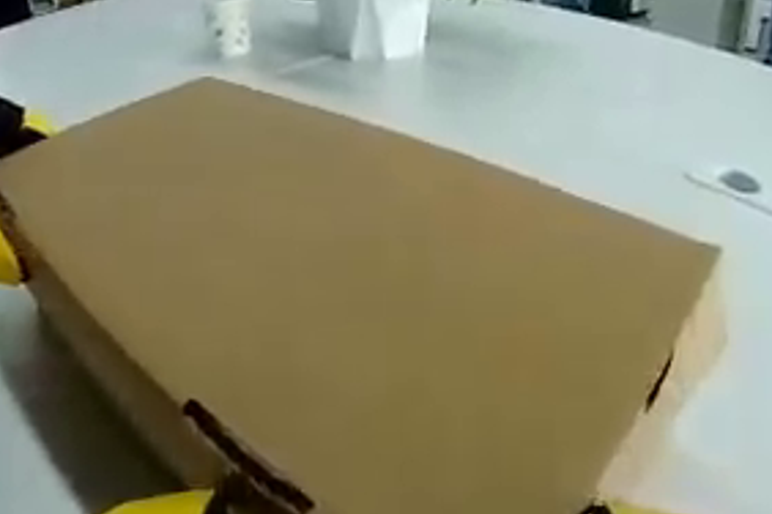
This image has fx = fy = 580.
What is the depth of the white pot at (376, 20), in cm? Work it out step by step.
Real span ≈ 13.5 cm
Edge pixels: (318, 9), (428, 9)
Apparent span = 428 - 318 = 110 px
Distance from the camera = focal length × real span / apparent span = 580 × 13.5 / 110 = 71.2 cm
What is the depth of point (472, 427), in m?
0.109
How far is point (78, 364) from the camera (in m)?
0.249
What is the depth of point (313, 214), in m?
0.176
